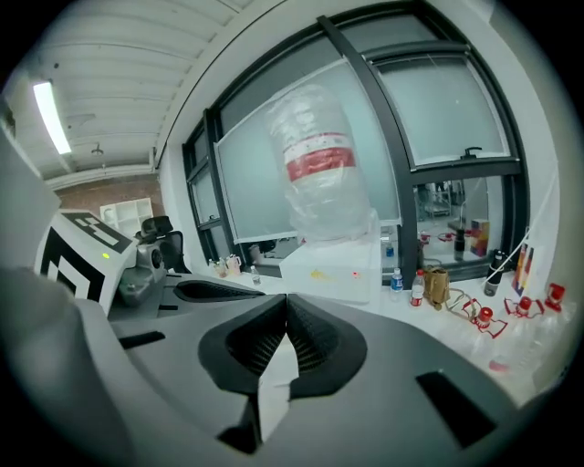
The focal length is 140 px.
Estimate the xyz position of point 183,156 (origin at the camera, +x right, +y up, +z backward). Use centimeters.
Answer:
(-182.3, 125.6, -183.9)

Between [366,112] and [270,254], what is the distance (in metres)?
1.557

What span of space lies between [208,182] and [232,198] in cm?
58.9

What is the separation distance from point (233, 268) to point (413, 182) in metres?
1.782

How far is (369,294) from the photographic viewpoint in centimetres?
29.2

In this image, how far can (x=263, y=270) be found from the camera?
1.467 metres

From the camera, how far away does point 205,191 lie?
5.763 feet

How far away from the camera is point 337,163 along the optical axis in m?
0.317

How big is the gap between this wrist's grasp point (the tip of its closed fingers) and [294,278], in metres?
0.323

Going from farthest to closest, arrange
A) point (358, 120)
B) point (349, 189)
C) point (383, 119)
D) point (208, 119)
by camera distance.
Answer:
1. point (208, 119)
2. point (358, 120)
3. point (383, 119)
4. point (349, 189)

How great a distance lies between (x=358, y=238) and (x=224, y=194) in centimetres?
153.3

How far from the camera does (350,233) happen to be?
0.376m

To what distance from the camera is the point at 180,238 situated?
4.248 ft

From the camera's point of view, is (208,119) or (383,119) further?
(208,119)

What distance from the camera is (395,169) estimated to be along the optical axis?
0.600 meters

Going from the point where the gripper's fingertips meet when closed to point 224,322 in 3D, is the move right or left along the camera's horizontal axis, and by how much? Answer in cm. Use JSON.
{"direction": "left", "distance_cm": 2.8}

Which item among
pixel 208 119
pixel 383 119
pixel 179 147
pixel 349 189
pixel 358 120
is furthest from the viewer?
pixel 179 147

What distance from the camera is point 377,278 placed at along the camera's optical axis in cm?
27.6

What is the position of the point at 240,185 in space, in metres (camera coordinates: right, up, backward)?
(-0.521, 0.459, -1.343)

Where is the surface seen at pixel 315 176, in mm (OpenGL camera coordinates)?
(61, 135, -333)

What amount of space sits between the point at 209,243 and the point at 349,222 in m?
2.362

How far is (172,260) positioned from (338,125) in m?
1.816

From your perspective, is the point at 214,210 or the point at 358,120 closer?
the point at 358,120

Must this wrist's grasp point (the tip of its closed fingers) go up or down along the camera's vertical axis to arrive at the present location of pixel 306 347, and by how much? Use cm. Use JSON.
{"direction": "down", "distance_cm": 2.8}

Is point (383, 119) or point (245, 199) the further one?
point (245, 199)

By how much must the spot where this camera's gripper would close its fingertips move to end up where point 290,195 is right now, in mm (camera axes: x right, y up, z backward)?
(6, 154, -290)

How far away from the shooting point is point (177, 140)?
5.394 feet
